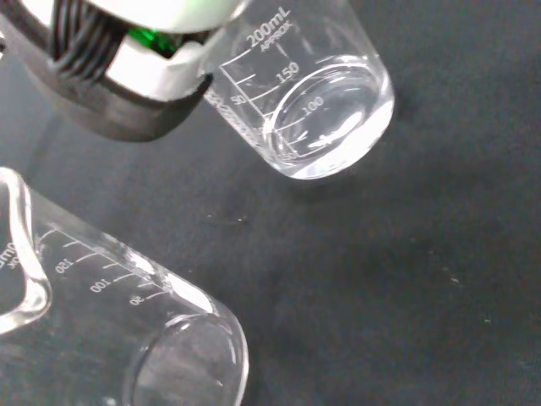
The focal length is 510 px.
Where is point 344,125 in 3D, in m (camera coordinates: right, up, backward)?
(0.028, 0.030, -0.201)

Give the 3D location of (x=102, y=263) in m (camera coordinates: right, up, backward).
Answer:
(-0.050, -0.018, -0.154)

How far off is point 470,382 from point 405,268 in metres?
0.04

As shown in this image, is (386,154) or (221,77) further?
(386,154)

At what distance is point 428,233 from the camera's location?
6.94 inches

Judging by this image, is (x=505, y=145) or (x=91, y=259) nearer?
(x=91, y=259)

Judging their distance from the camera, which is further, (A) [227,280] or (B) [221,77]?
(A) [227,280]

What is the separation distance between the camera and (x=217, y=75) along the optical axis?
0.581ft

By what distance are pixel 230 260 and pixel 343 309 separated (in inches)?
2.43

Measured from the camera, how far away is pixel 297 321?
186 mm

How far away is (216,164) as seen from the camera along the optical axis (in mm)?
264

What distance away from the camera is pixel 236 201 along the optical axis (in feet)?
0.79

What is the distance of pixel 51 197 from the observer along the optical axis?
34.7cm

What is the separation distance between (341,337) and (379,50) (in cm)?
13.7

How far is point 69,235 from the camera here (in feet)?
0.48

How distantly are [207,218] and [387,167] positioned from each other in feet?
0.29

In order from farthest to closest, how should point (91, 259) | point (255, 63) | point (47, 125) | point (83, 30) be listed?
1. point (47, 125)
2. point (255, 63)
3. point (91, 259)
4. point (83, 30)

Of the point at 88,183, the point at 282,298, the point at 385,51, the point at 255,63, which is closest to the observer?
the point at 255,63

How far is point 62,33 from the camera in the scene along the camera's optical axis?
102 mm

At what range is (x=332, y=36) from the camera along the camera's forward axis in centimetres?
18.4

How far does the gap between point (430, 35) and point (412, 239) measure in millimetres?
102

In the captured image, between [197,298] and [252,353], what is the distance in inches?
1.22

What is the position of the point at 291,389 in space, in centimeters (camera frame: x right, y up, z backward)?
(0.6, -6.2, -17.3)
